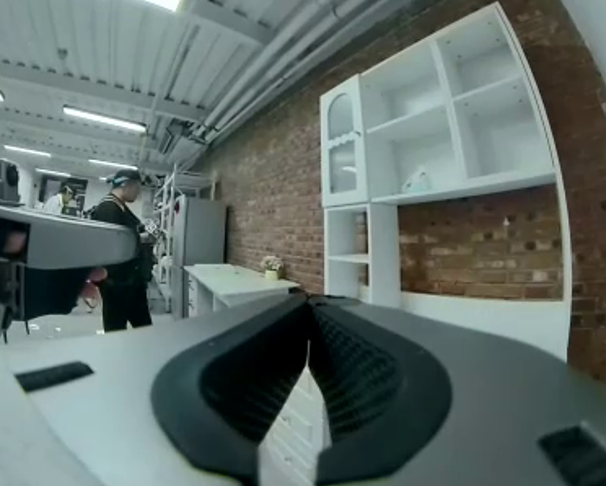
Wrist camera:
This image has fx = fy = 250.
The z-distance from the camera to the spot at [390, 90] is four feet.
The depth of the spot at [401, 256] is four feet.
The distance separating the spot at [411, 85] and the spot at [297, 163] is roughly four feet.
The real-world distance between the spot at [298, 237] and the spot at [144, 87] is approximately nine feet.
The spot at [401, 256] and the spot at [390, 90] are three feet apart.
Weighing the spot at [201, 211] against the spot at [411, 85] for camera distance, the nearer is the spot at [411, 85].
